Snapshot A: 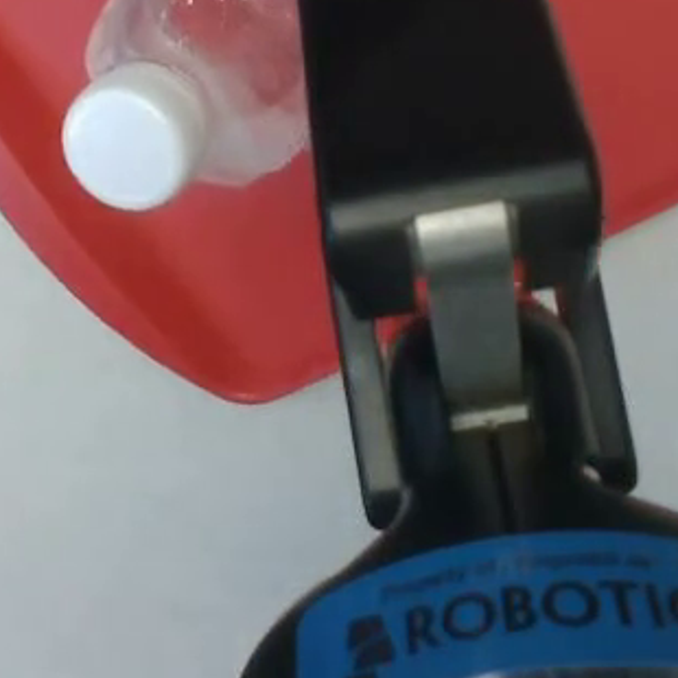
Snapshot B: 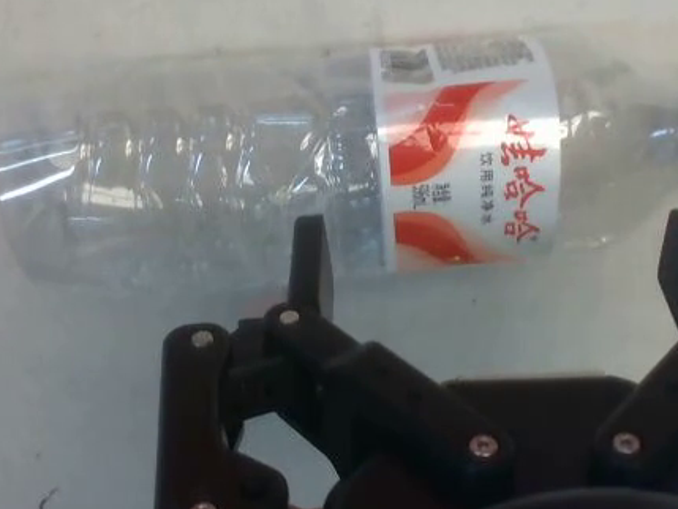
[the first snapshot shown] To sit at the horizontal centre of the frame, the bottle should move right.
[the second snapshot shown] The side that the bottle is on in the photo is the right.
